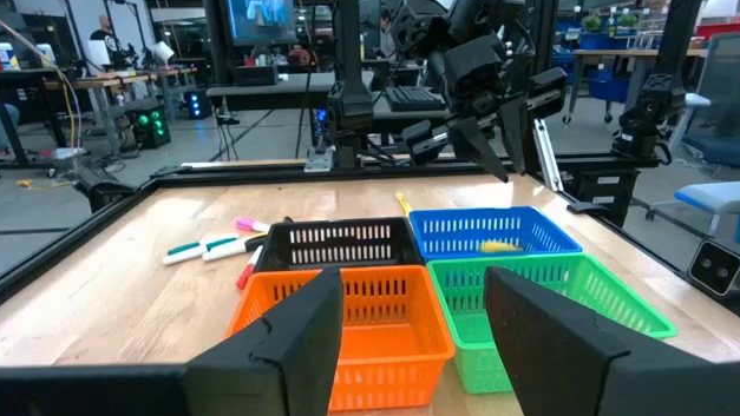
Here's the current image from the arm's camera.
Given the spot at <286, 256> and the spot at <48, 124>, the farther one from the lens is the spot at <48, 124>.
Along the camera's viewing axis, the spot at <698, 176> is 2632 mm out.
Of the spot at <675, 231> and the spot at <300, 92>, the one nearer the lens is the spot at <300, 92>.
The distance of the spot at <698, 176> from the spot at <286, 256> is about 3273 mm.
The camera depth at the spot at <516, 109> is 396 mm.
The camera depth at the spot at <426, 235> is 454 mm.
